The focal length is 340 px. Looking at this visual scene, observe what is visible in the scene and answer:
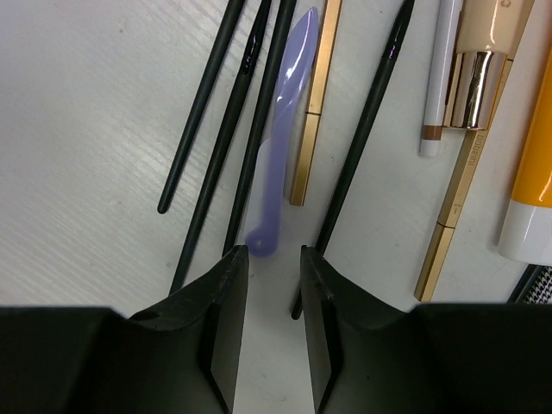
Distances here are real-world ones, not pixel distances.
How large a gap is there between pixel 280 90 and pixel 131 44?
62 millimetres

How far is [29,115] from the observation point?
0.14 m

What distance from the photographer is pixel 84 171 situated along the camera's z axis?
0.478ft

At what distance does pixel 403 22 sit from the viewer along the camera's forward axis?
132 mm

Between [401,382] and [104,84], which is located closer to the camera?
[401,382]

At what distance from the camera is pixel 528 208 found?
5.70 inches

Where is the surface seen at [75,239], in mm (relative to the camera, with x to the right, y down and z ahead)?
(-90, 15, 154)

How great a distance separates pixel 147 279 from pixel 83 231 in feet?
0.12

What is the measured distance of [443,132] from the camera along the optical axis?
0.15 meters

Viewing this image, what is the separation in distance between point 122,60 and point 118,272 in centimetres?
9.4

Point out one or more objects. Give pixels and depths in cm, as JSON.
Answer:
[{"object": "orange tube", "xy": [538, 147], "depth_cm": 14.0}, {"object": "white pencil", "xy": [441, 78], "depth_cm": 13.7}, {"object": "gold cap", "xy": [483, 56], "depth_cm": 12.7}, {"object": "gold stick", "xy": [313, 103], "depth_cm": 13.8}]

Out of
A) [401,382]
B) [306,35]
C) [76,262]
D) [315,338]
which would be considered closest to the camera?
[401,382]

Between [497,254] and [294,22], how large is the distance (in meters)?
0.14

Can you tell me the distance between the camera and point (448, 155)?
0.493 feet

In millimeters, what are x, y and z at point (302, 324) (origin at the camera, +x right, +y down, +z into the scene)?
(15, 60, 172)

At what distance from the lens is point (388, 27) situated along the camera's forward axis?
13.5cm

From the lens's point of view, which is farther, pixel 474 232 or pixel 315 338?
pixel 474 232

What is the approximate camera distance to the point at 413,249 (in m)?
0.16
